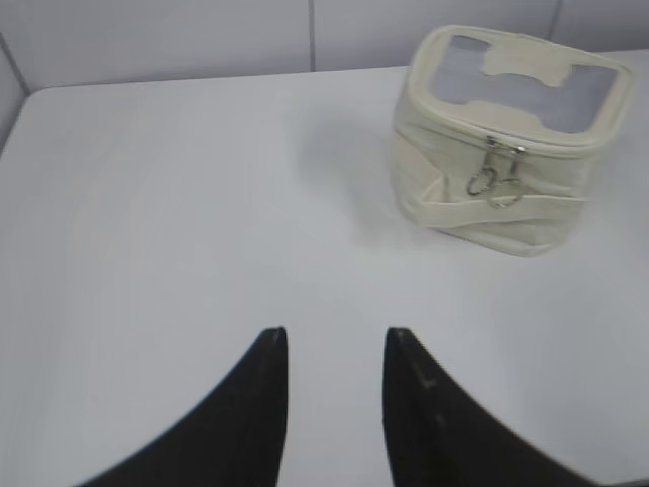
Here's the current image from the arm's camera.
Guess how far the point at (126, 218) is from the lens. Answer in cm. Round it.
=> Roughly 50 cm from the viewpoint.
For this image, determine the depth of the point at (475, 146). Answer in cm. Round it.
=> Approximately 38 cm.
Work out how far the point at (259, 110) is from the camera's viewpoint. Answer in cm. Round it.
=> That's 64 cm.
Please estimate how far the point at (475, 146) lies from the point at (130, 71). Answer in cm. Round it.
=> Around 51 cm, point to point.
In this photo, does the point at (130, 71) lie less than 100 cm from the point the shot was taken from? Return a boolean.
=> true
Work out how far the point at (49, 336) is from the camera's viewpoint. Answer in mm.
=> It's roughly 404 mm from the lens.
